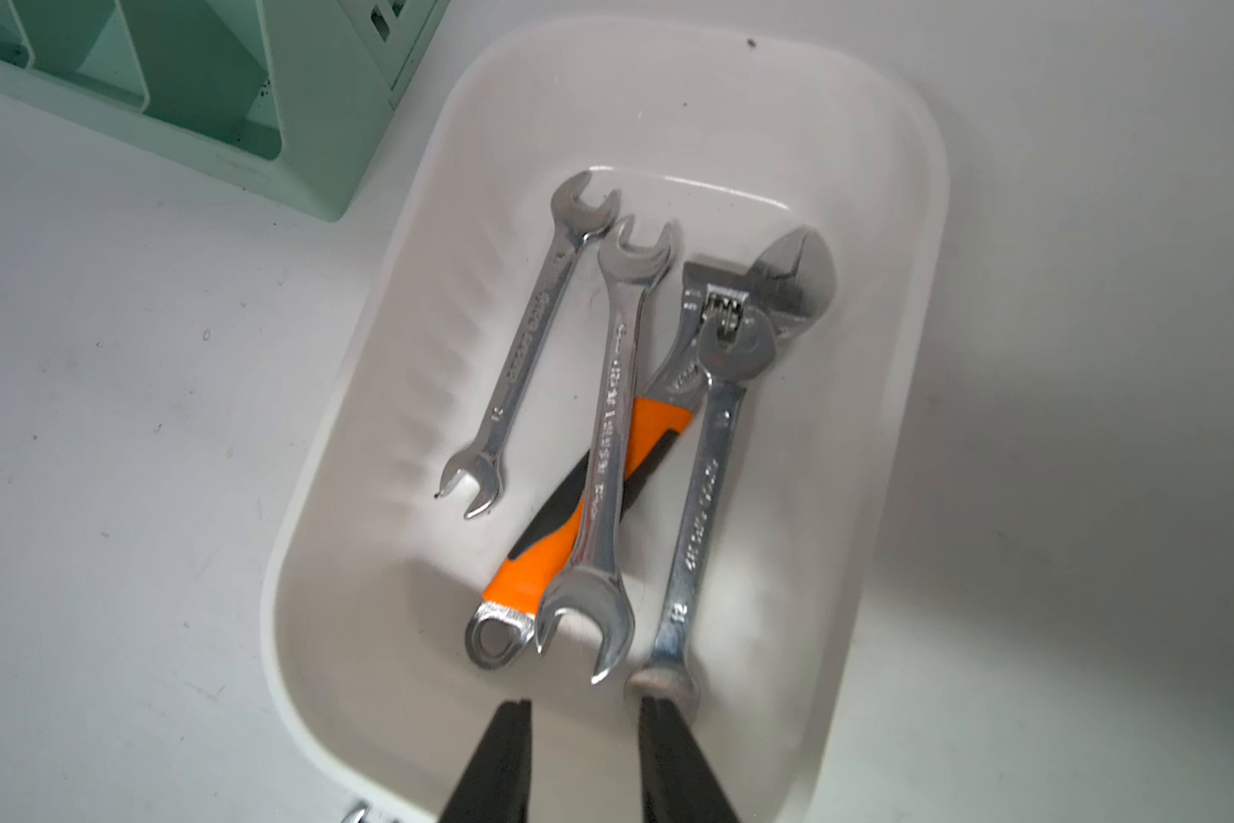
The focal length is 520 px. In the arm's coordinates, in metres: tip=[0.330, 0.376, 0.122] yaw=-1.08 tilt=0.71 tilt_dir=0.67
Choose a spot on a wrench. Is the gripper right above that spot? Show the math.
Wrench: pixel (579, 220)
Spot straight below the gripper: (617, 645)
Gap right in the image ≈ -0.015 m
Gap up in the image ≈ 0.167 m
Image right, in the arm's axes = (cos(yaw), sin(yaw)) = (cos(-1.08), sin(-1.08)) = (0.471, -0.882)
Image up, in the arm's axes = (-sin(yaw), cos(yaw)) = (0.882, 0.471)
Move = gap right × image right + gap up × image up = -0.015 × (0.471, -0.882) + 0.167 × (0.882, 0.471) = (0.140, 0.092) m
New position = tip + move = (0.330, 0.376) + (0.140, 0.092) = (0.470, 0.468) m
Distance to move = √(0.140² + 0.092²) = 0.168 m
Lined up (within 0.02 m)? 0.168 ≥ 0.02, so no
